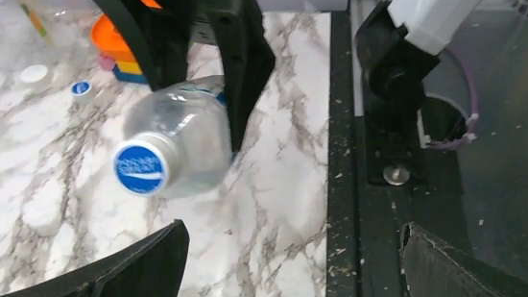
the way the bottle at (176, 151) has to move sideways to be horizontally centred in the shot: right.
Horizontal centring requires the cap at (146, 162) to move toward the right.
